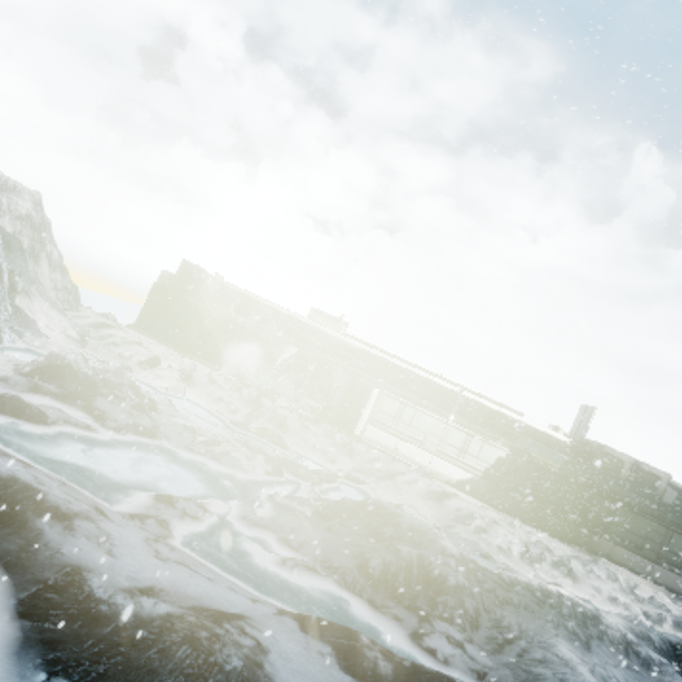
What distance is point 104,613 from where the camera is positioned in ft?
26.6

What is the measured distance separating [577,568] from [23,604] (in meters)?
23.8

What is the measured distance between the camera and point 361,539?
16160 millimetres

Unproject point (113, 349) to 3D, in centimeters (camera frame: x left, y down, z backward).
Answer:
(1051, 36, -2774)

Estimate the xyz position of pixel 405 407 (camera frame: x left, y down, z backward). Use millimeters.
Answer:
(-3189, 3305, -32029)

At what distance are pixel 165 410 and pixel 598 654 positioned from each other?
15.1 m

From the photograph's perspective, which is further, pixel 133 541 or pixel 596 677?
pixel 596 677

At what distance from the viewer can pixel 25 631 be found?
7543 millimetres

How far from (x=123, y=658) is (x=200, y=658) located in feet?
2.96

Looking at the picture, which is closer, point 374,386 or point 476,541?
point 476,541

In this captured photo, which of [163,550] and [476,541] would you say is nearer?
[163,550]

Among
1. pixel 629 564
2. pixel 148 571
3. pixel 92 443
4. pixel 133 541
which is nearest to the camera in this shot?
pixel 148 571

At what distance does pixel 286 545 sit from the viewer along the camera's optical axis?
48.8 ft

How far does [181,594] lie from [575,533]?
25393 mm

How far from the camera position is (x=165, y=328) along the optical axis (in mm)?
34295

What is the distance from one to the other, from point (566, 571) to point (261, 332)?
18.2 metres

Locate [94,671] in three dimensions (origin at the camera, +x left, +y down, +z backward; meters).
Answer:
(2.84, 3.76, -7.16)

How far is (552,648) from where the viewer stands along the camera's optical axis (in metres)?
14.4

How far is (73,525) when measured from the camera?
1010 centimetres

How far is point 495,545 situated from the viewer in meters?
25.3

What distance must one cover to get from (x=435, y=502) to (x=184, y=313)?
1697 centimetres

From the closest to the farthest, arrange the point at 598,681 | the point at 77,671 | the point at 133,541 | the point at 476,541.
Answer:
the point at 77,671
the point at 133,541
the point at 598,681
the point at 476,541

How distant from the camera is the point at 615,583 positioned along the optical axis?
2679 cm
